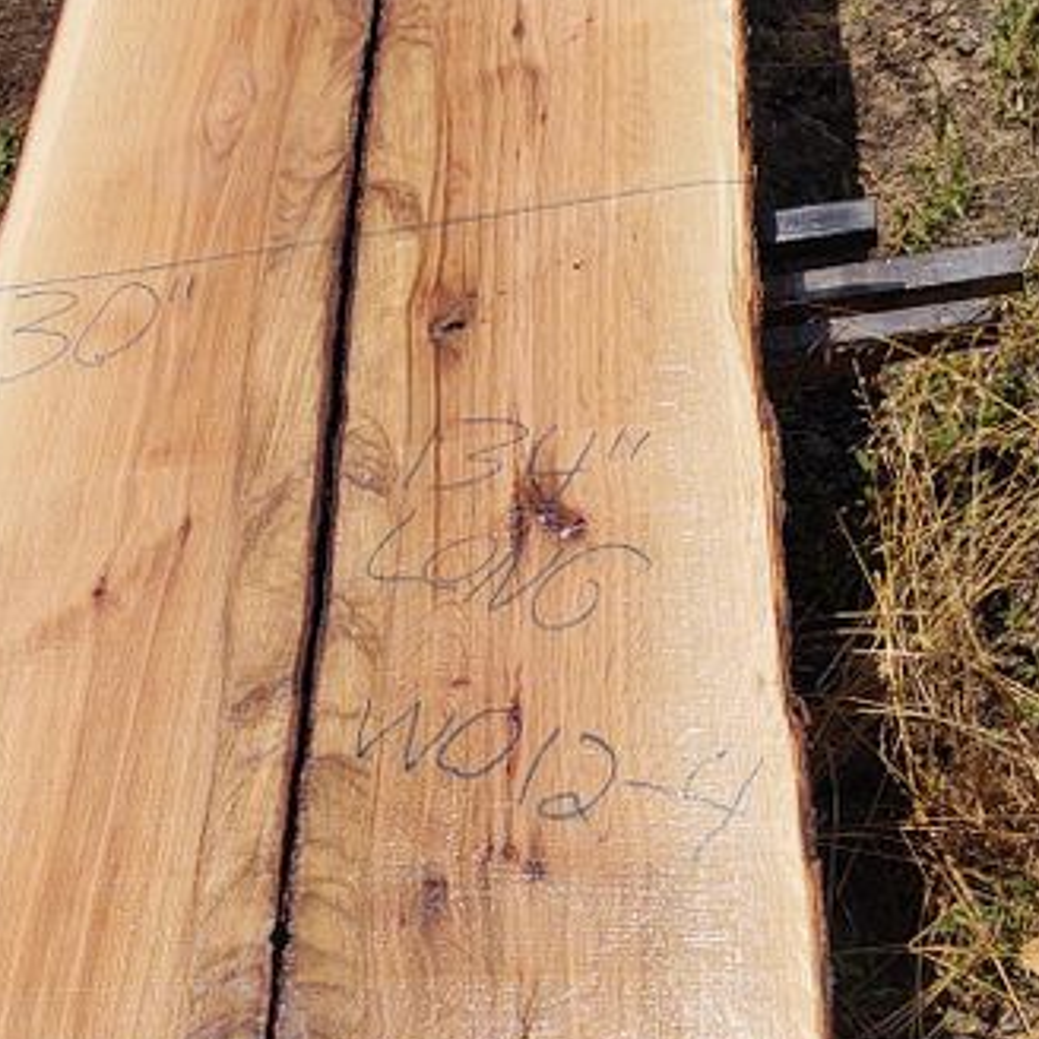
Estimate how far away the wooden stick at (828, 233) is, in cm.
277.0
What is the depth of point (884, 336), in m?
2.783
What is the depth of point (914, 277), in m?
2.754
